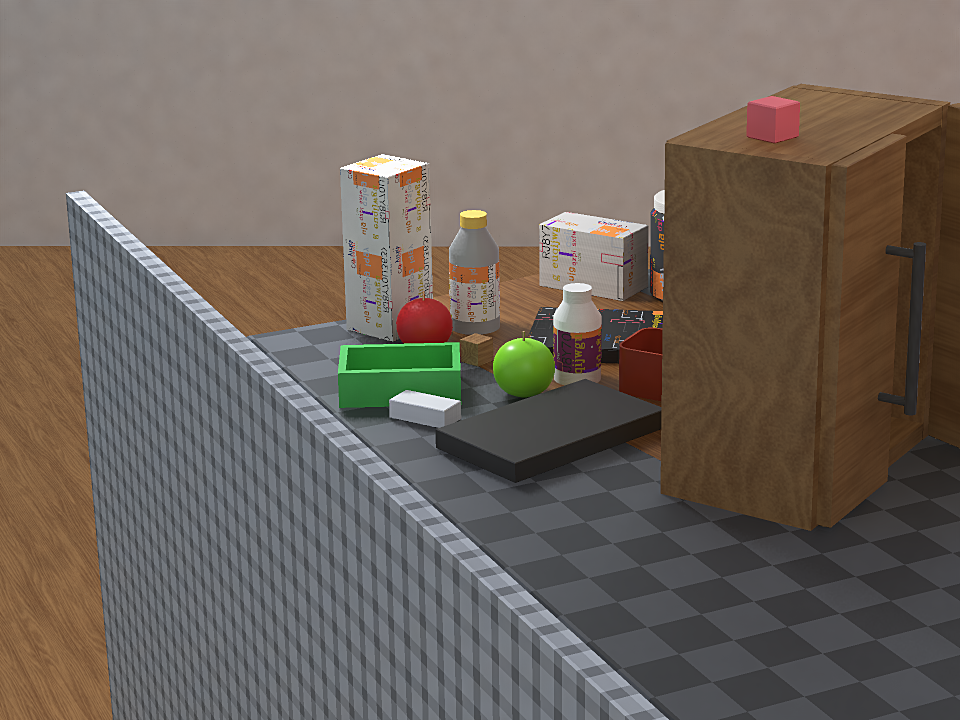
The block @ x=773, y=119 or the spot at x=544, y=297: which one is nearer the camera?
(A) the block @ x=773, y=119
(B) the spot at x=544, y=297
=> (A) the block @ x=773, y=119
The spot at x=926, y=481 or the box @ x=594, y=254: which one is nearer the camera?
(A) the spot at x=926, y=481
(B) the box @ x=594, y=254
=> (A) the spot at x=926, y=481
The spot at x=186, y=707 or the spot at x=401, y=485: which one is nearer the camera?
(A) the spot at x=401, y=485
(B) the spot at x=186, y=707
=> (A) the spot at x=401, y=485
For this image, determine the depth of the spot at x=924, y=387.
(A) 1.24 metres
(B) 2.02 metres
=> (B) 2.02 metres
What's the range from the camera to the spot at x=850, y=371?
(A) 1.82 metres
(B) 2.82 metres
=> (A) 1.82 metres
distance from camera to the spot at x=726, y=392?
(A) 2.81 metres
(B) 1.86 metres
(C) 4.26 metres
(D) 6.46 metres
=> (B) 1.86 metres
